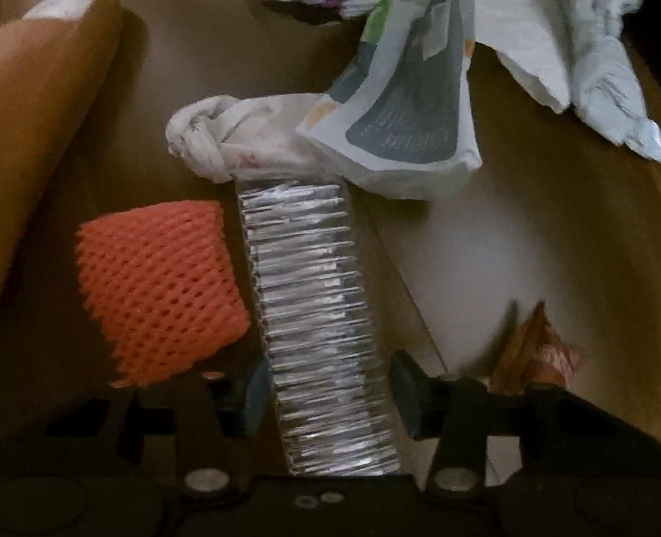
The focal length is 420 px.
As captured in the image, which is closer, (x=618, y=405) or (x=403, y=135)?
(x=403, y=135)

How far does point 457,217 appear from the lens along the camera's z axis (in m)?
0.211

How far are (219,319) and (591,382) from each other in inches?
7.98

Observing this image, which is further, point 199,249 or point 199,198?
point 199,198

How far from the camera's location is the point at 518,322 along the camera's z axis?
0.206m

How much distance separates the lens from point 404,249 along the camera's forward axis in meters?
0.213

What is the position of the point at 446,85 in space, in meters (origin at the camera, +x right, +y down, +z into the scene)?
(0.045, -0.072, 0.151)

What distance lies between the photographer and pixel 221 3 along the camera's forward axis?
0.760 ft

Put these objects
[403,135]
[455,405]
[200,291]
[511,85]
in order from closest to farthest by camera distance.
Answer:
1. [455,405]
2. [403,135]
3. [200,291]
4. [511,85]

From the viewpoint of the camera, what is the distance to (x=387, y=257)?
8.41 inches

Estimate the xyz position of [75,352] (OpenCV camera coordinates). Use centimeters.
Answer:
(-16.2, 5.4, 23.0)

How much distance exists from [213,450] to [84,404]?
0.035 meters

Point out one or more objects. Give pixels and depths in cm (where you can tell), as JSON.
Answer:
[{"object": "foam net", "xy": [156, 288]}, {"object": "slipper", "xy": [20, 146], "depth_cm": 19.1}, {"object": "floor", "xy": [597, 282], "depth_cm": 20.2}, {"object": "foil strip", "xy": [320, 322]}]

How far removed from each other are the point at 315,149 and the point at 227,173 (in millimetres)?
46

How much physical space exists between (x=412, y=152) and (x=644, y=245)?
16.3cm

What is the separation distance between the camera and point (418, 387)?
100 mm

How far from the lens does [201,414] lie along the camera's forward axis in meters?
0.077

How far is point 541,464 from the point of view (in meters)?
0.057
